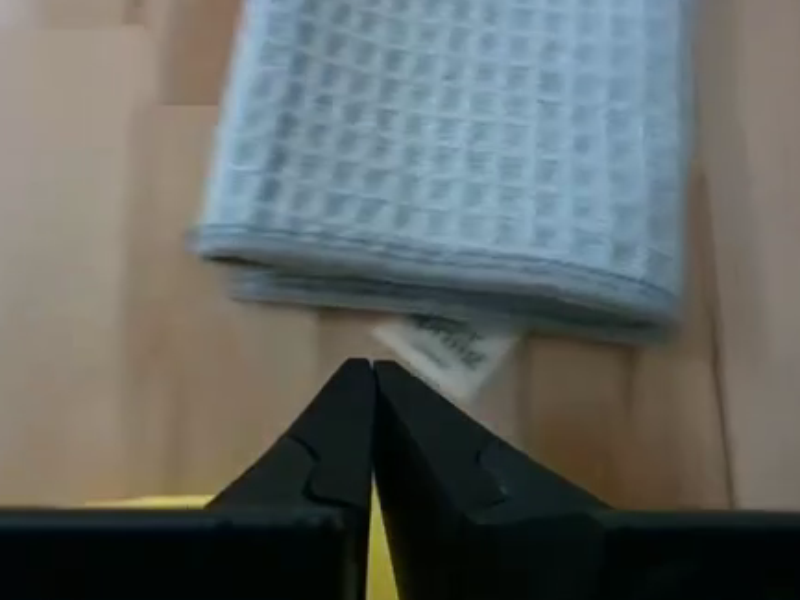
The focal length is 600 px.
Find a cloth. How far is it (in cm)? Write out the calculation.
Position in the image: (446, 181)
Edges: (222, 118), (688, 145)
Size in the image = √((688 - 222)² + (145 - 118)²) = 467 px
True size ≈ 9.7 cm
Distance = focal length × true size / size in the image = 600 × 9.7 / 467 = 12.5 cm
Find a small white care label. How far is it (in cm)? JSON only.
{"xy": [451, 351], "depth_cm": 11.8}
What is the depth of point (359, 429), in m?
0.076
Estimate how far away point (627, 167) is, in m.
0.121
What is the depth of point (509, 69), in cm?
12.6
